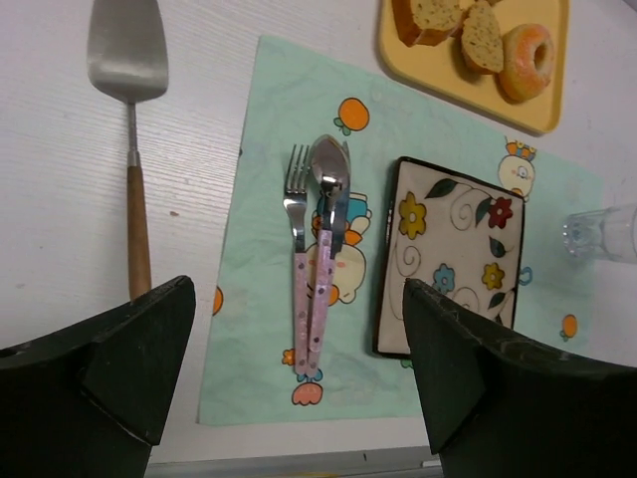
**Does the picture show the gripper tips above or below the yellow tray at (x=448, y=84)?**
Below.

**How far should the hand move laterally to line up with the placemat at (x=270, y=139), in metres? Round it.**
Left: 0.03 metres.

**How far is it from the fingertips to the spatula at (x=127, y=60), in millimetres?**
About 270 millimetres.

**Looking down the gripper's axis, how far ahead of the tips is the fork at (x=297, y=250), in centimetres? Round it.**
About 15 centimetres.

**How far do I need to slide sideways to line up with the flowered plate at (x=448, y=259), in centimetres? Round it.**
Right: 16 centimetres.

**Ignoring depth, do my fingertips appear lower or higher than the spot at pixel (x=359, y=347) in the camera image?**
Higher.

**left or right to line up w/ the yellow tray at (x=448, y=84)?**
Right.

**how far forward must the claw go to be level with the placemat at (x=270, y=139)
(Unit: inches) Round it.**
About 9 inches.

